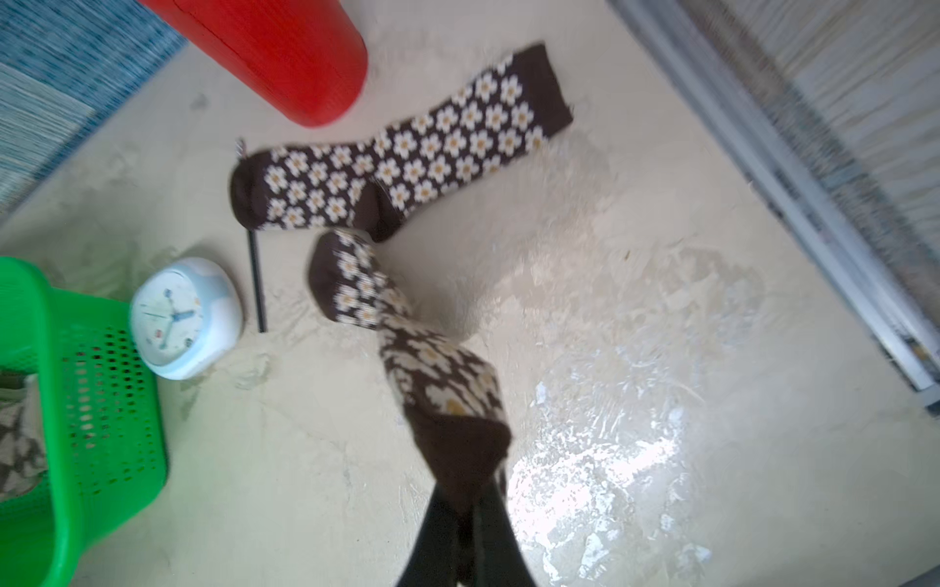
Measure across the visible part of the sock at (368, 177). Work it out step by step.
Real span ≈ 31.8 cm
Edges: (244, 226), (563, 101)
Span in the image = sqrt((563 - 244)^2 + (226 - 101)^2) = 343 px
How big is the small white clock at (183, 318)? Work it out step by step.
Real span ≈ 10.6 cm
Edges: (137, 349), (233, 286)
Span in the image = sqrt((233 - 137)^2 + (349 - 286)^2) = 115 px
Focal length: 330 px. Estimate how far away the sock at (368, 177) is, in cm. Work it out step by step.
Depth = focal length * real span / span in the image = 330 * 31.8 / 343 = 30.6 cm
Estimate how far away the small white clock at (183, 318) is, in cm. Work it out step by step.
Depth = focal length * real span / span in the image = 330 * 10.6 / 115 = 30.4 cm
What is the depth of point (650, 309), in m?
0.256
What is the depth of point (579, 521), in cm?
25.7
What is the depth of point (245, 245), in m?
0.339
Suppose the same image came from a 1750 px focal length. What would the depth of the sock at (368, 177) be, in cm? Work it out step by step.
Depth = focal length * real span / span in the image = 1750 * 31.8 / 343 = 162.2 cm
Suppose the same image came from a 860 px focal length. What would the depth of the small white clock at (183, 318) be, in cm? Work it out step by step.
Depth = focal length * real span / span in the image = 860 * 10.6 / 115 = 79.3 cm
